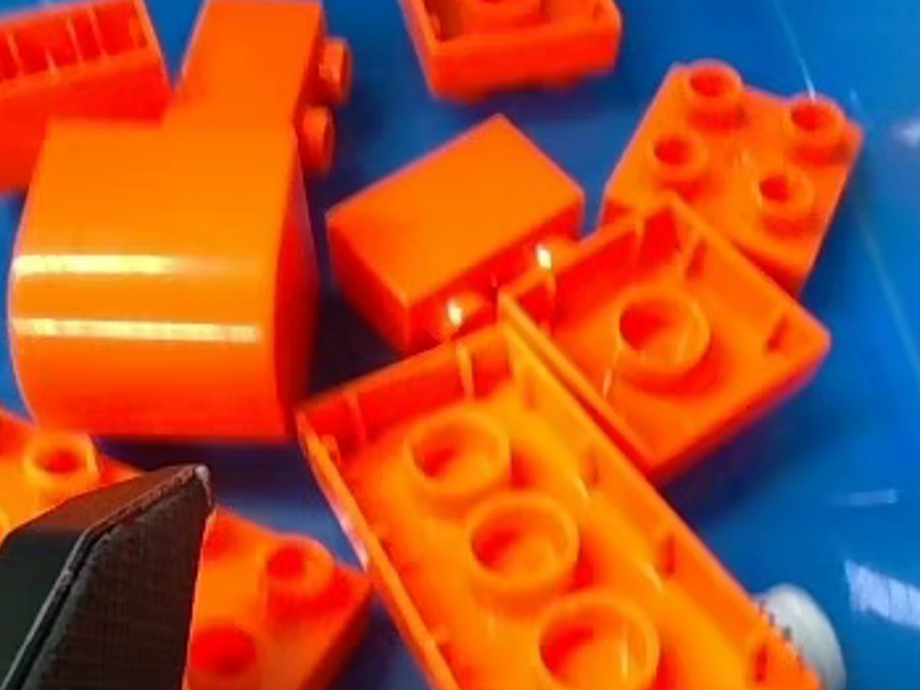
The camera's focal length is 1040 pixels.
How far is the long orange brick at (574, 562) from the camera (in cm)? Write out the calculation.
True span ≈ 3.1 cm
Opposite edges: (414, 649), (671, 510)
Span in the image = sqrt((671 - 414)^2 + (649 - 510)^2) = 292 px
Distance from the camera = focal length * true span / span in the image = 1040 * 3.1 / 292 = 11.0 cm
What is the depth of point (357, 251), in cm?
14.3
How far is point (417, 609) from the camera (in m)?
0.11
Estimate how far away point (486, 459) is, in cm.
12.4
